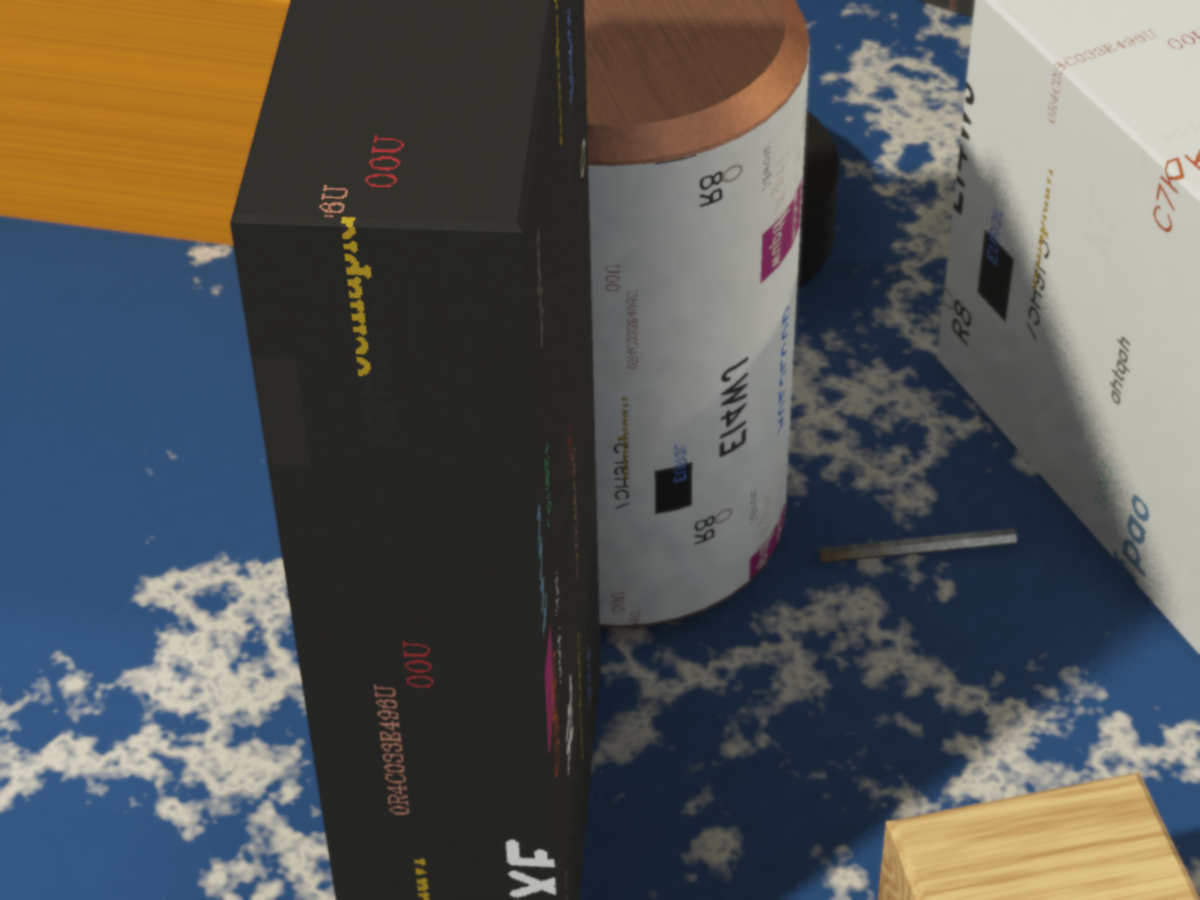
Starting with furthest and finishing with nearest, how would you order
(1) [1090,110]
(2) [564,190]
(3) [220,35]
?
(3) [220,35] → (1) [1090,110] → (2) [564,190]

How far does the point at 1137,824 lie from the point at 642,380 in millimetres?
112

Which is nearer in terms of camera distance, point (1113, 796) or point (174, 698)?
point (1113, 796)

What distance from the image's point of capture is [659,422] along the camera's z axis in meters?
0.446

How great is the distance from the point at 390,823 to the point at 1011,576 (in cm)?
16.8

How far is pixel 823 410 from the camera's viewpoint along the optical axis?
53.2cm

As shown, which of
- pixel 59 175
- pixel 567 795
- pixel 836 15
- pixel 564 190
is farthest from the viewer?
pixel 836 15

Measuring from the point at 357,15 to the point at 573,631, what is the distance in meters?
0.120

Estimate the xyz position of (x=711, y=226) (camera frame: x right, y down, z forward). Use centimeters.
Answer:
(1.9, -3.7, 41.9)

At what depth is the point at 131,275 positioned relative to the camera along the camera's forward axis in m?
0.566

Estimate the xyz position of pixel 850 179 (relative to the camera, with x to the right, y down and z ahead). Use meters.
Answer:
(0.058, -0.063, 0.586)

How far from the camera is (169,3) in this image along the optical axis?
527mm

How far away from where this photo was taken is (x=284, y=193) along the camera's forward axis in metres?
0.298

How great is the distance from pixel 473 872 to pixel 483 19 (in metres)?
0.135

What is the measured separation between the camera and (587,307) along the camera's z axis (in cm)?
40.7

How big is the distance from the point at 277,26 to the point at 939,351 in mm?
156

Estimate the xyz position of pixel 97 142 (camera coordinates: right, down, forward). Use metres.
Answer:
(-0.112, -0.068, 0.559)

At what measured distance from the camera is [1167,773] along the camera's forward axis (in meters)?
0.463

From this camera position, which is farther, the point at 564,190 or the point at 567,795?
the point at 567,795

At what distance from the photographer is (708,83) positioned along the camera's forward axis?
1.350ft

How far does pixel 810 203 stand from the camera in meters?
0.550

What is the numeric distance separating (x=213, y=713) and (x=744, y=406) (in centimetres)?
11.7

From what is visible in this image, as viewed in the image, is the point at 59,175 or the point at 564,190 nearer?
the point at 564,190
